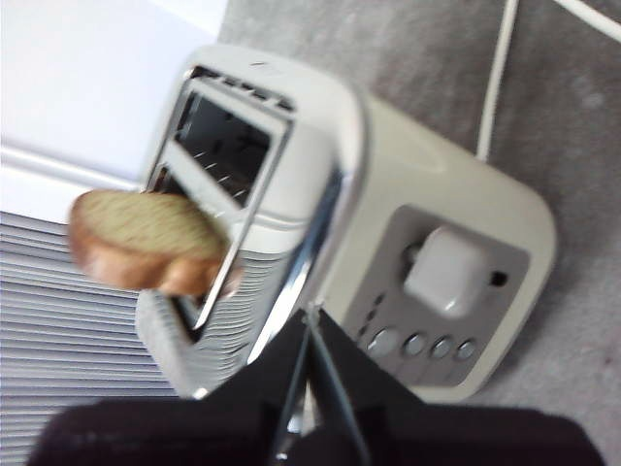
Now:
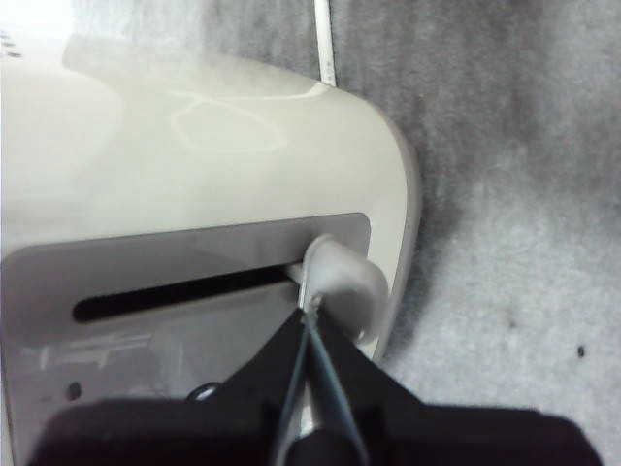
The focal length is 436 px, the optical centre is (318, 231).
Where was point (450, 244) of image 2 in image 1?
[566, 298]
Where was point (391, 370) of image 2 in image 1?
[490, 391]
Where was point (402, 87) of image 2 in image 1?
[547, 187]
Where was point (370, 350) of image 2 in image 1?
[489, 363]
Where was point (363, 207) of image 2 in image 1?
[526, 249]
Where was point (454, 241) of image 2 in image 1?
[570, 296]
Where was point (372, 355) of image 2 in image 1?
[488, 368]
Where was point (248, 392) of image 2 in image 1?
on the gripper
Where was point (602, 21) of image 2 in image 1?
out of view
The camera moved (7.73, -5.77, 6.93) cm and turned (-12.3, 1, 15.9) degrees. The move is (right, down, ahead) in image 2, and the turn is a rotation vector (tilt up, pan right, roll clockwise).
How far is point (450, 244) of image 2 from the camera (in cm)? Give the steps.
In image 1: (566, 298)
Lens distortion: small
Corrected for the turn = (566, 298) rotated by (12.3, -1, -15.9) degrees = (554, 136)
Shift in y = 136 - 244 = -108 px
Pixels from centre = 136 - 231 = -95 px
Depth = (focal length × move down - pixels from centre × move ahead) / shift = (436 × (-5.77) - (-95) × 6.93) / (-108) = (-2515.72 - (-658.35)) / (-108) = -1857.37 / (-108) = 17.2 cm
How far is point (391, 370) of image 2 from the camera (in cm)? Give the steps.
In image 1: (490, 391)
Lens distortion: small
Corrected for the turn = (490, 391) rotated by (12.3, -1, -15.9) degrees = (497, 243)
Shift in y = 243 - 370 = -127 px
Pixels from centre = 243 - 231 = 12 px
Depth = (focal length × move down - pixels from centre × move ahead) / shift = (436 × (-5.77) - 12 × 6.93) / (-127) = (-2515.72 - 83.16) / (-127) = -2598.88 / (-127) = 20.5 cm
